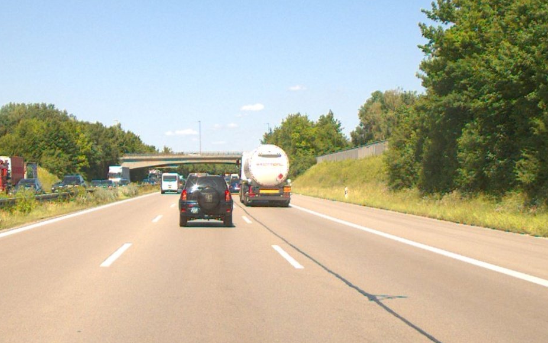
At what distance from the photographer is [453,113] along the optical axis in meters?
55.6

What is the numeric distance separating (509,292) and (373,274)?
2870 mm

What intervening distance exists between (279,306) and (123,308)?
1.90 meters

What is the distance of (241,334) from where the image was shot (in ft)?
30.9

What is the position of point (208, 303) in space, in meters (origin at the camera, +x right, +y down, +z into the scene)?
(-0.82, 1.56, 11.81)

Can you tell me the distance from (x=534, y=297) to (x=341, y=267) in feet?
15.6

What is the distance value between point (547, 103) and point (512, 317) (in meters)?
30.9

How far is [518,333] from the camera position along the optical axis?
992cm

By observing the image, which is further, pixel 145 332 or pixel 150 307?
pixel 150 307

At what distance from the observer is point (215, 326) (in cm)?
998

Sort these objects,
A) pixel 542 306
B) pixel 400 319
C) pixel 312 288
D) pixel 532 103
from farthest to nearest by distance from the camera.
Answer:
pixel 532 103, pixel 312 288, pixel 542 306, pixel 400 319

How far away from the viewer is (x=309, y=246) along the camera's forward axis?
73.7ft

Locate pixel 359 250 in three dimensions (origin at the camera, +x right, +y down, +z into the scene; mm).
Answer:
(1882, 1665, 21281)

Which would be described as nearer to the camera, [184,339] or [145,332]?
[184,339]

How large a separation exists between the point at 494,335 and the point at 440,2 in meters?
44.8

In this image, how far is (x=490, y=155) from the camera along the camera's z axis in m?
45.1

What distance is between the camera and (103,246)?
2137 cm

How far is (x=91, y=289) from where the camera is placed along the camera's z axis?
43.2 ft

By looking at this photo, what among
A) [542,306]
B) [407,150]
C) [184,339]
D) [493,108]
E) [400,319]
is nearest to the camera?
[184,339]

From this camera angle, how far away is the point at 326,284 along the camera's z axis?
47.2 feet

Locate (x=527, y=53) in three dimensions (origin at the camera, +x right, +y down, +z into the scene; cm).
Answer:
(1057, -471, 4074)

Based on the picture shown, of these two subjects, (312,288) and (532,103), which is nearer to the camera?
(312,288)

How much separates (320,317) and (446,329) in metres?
1.43
